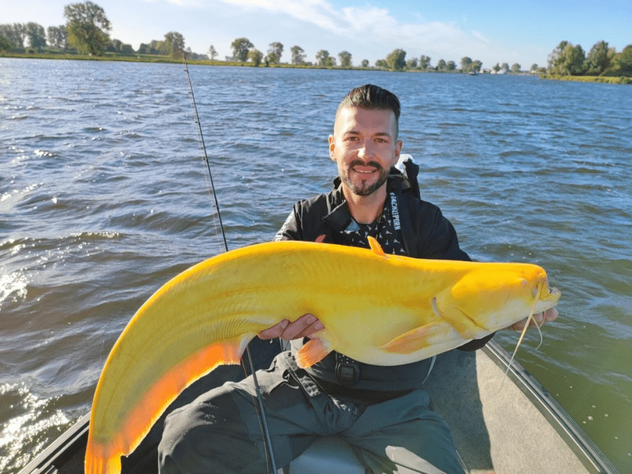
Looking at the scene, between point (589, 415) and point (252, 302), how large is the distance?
169 inches

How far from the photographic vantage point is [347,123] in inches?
117

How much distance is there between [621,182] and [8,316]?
14.9m

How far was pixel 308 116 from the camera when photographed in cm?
2359

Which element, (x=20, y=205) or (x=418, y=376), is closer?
(x=418, y=376)

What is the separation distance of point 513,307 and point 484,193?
9.98 m

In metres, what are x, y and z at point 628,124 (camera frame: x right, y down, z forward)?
(18.28, -6.55, 25.33)

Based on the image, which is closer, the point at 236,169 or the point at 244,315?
the point at 244,315

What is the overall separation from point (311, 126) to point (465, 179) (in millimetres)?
9688

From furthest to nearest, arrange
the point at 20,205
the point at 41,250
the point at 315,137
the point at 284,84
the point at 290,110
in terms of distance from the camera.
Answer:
1. the point at 284,84
2. the point at 290,110
3. the point at 315,137
4. the point at 20,205
5. the point at 41,250

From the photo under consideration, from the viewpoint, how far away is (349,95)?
10.2ft

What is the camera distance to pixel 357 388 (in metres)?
2.69

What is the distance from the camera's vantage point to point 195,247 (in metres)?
7.45

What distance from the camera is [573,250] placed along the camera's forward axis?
7.95 metres

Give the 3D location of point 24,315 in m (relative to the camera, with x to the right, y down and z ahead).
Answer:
(-3.60, 0.96, 5.35)

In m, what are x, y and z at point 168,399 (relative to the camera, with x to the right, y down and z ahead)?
(-0.68, 0.74, 1.98)

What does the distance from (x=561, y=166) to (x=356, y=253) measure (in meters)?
14.4

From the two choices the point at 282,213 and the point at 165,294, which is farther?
the point at 282,213

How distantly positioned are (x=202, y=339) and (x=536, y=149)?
57.7 ft

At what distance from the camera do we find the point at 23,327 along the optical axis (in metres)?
5.15

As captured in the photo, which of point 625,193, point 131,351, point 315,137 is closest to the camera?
point 131,351

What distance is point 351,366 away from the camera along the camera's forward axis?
2.64 meters

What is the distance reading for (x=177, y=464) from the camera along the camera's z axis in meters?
2.32
